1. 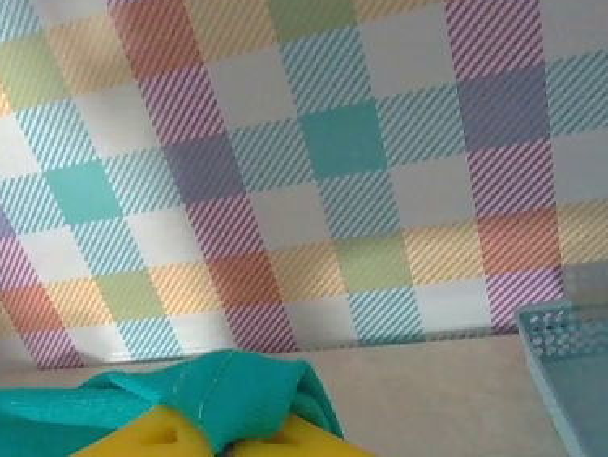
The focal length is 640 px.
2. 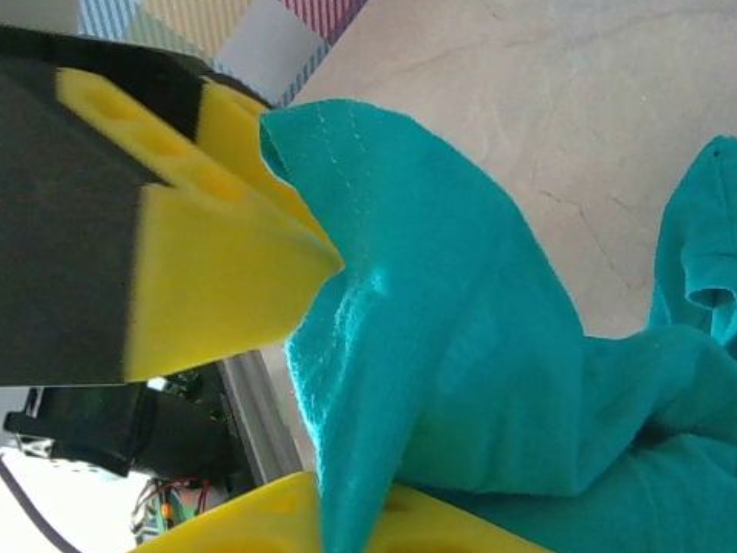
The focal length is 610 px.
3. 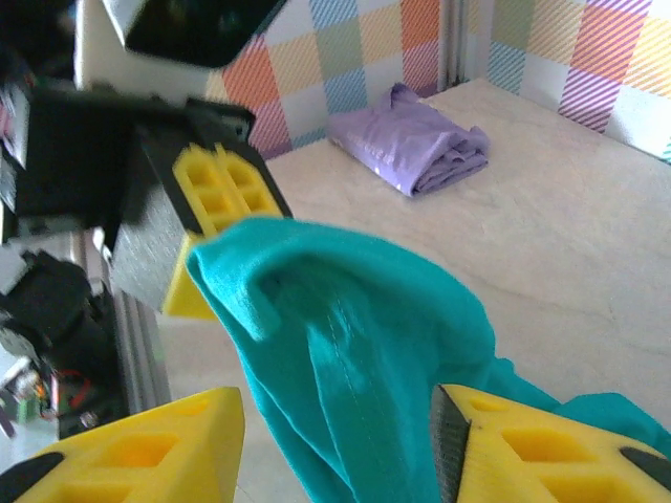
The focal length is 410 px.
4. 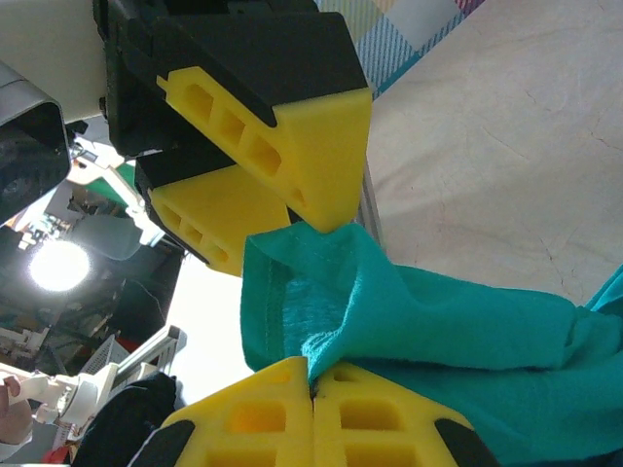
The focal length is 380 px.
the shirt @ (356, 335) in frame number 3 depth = 11.1 cm
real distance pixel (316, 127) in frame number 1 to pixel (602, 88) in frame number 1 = 29.8 cm
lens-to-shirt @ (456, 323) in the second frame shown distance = 8.3 cm
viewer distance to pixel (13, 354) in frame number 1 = 99.8 cm
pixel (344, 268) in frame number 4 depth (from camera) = 10.3 cm
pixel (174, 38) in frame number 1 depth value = 69.8 cm
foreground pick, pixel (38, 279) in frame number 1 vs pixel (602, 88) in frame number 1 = Pixel (602, 88) in frame number 1
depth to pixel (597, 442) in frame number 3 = 6.4 cm
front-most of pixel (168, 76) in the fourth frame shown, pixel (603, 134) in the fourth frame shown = Pixel (168, 76) in the fourth frame shown
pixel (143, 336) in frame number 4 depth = 303.5 cm
